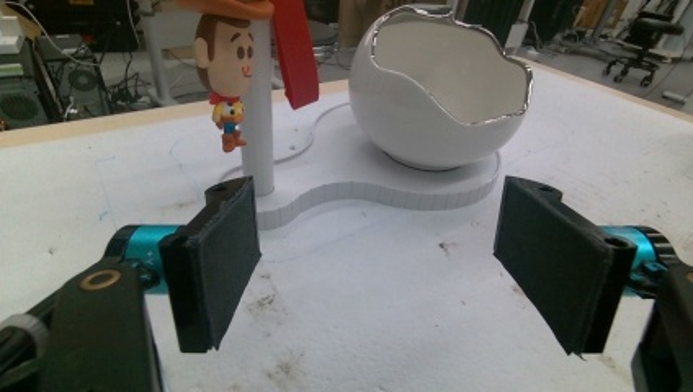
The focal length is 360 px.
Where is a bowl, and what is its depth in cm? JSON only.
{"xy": [442, 90], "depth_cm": 32.4}
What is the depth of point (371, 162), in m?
0.278
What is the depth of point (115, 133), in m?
0.298
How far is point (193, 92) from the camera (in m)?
1.829
